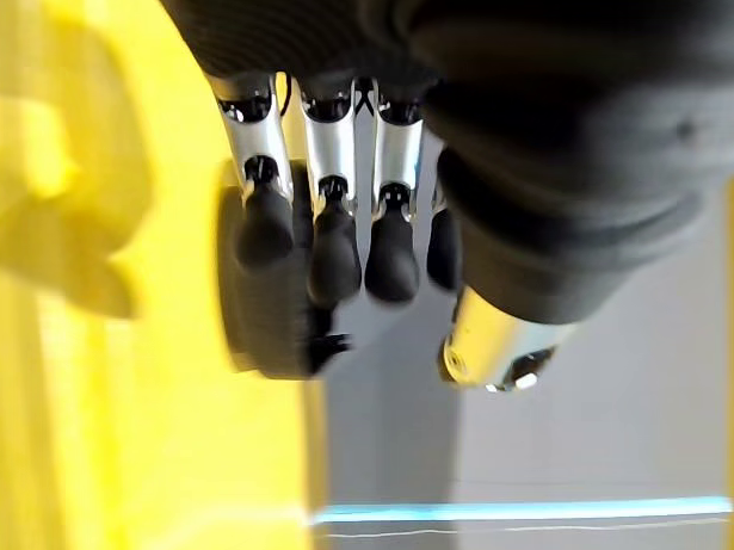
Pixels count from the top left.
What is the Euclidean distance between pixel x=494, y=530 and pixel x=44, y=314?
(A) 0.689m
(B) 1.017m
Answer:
B
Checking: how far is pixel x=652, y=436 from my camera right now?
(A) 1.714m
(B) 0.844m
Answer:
B
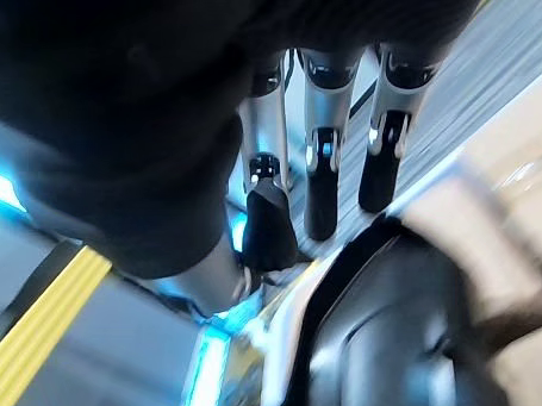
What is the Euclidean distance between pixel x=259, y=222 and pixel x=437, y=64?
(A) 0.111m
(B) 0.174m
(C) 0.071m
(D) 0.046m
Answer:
C
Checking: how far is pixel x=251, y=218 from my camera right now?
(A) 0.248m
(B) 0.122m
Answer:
B
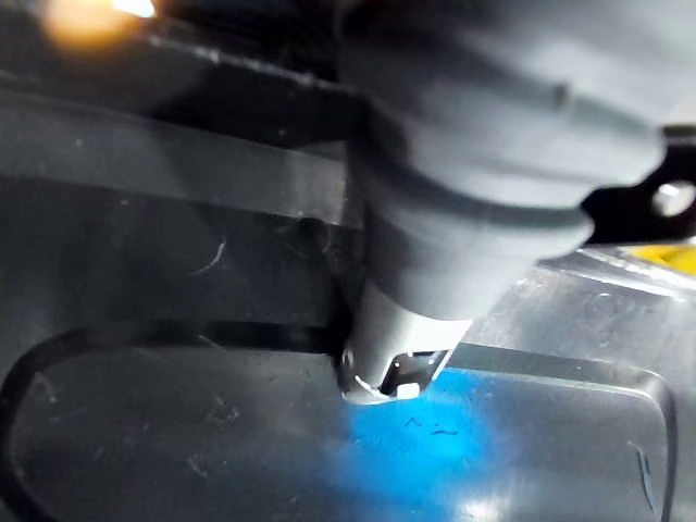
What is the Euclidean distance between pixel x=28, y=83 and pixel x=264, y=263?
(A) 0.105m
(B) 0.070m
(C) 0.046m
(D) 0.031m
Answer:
B
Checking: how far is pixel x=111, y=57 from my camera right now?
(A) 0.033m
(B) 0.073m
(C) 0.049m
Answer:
B
